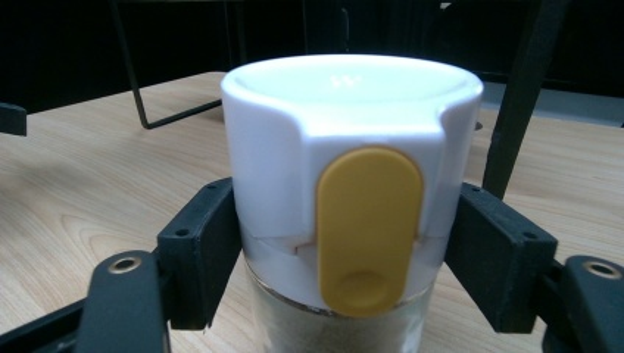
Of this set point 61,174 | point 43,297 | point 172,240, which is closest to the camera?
point 172,240

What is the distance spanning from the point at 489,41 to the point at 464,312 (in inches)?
22.79

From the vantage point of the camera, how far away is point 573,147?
0.316m

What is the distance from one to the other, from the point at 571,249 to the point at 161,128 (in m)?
0.382

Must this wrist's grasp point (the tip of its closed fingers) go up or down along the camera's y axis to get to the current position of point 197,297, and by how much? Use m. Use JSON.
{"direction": "down", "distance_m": 0.020}

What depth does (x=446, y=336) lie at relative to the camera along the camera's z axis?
13.8 centimetres

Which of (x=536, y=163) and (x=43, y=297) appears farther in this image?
(x=536, y=163)

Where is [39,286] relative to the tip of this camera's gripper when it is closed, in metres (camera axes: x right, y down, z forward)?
(-0.148, 0.049, 0.050)

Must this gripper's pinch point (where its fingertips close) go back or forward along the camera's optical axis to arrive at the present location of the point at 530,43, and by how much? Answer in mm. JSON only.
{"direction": "forward", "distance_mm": 79}

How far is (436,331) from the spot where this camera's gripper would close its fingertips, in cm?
8.2

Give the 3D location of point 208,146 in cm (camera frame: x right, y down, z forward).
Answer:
(-10.3, -3.0, 31.9)

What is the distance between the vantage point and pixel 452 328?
0.463ft

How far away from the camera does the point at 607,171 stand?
10.74 inches

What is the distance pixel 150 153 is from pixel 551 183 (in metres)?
0.349

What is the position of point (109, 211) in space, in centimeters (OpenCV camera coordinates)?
(-13.9, 2.4, 21.9)

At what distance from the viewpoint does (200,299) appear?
0.227 ft

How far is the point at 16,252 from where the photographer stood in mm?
183

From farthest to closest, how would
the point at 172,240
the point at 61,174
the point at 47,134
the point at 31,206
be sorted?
1. the point at 47,134
2. the point at 61,174
3. the point at 31,206
4. the point at 172,240

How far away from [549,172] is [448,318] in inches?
7.86

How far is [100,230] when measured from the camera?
0.201m

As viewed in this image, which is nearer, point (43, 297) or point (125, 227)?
point (43, 297)

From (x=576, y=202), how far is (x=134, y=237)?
0.304 meters

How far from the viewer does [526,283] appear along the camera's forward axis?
67 millimetres

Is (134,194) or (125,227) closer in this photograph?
(125,227)

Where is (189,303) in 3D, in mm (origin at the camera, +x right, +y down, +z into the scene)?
(-27, 28, 70)

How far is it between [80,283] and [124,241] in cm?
3.3

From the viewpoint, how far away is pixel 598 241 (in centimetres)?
19.2
